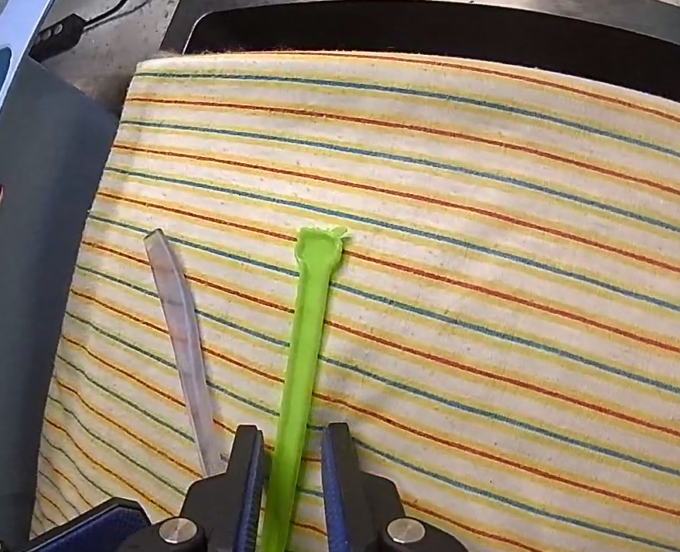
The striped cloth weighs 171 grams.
### How far does the camera sit from the point at [302, 366] (mm)? Roughly is fine. Digits only.
122

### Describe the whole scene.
A gripper with dark fingers reaches in from the bottom over a cream cloth with yellow, red and blue-green stripes. A long bright green strip-like object lies between its fingers, and a pale translucent strip lies to the left. Dark surfaces and a black cable show around the edges of the cloth.

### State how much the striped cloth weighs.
The striped cloth weighs 171 grams.

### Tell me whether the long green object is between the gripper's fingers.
Yes, the green object runs between the two gripper fingers.

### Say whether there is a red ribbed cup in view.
No, there isn't one.

